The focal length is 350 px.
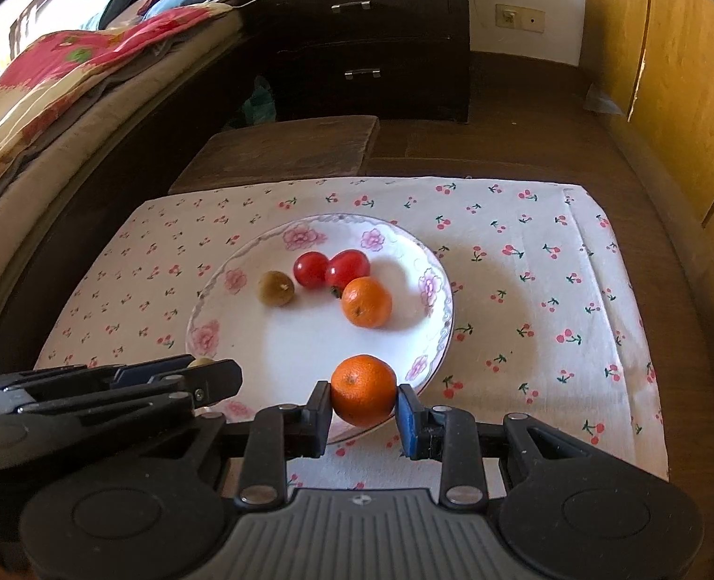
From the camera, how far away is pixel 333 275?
25.1 cm

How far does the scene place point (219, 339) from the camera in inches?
9.67

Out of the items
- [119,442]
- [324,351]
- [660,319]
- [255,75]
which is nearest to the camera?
[119,442]

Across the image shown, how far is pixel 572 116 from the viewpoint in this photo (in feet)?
2.895

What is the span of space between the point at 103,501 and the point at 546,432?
102mm

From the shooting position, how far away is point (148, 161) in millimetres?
493

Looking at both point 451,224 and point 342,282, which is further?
point 451,224

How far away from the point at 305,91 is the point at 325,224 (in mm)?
771

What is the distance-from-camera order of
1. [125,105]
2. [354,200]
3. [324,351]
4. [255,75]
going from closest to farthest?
[324,351], [354,200], [125,105], [255,75]

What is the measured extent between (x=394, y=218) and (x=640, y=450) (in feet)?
0.919

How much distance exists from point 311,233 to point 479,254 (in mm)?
140

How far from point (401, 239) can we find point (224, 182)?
0.271 metres

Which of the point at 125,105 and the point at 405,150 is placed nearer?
the point at 125,105

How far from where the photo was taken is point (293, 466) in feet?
0.643

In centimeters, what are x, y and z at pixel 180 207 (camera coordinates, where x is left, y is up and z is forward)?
(22.5, 10.8, 39.9)

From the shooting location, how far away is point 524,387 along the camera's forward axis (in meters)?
0.201

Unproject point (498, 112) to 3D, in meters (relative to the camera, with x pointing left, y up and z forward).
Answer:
(-0.426, 0.545, 0.904)

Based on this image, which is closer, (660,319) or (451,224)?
(451,224)

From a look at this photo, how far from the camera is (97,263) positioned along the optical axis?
36.3 cm

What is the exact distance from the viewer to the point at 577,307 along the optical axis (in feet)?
0.742

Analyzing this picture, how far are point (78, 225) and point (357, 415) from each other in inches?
18.68

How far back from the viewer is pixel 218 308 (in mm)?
256

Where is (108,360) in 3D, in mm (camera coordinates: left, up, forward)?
(237, -63, 266)
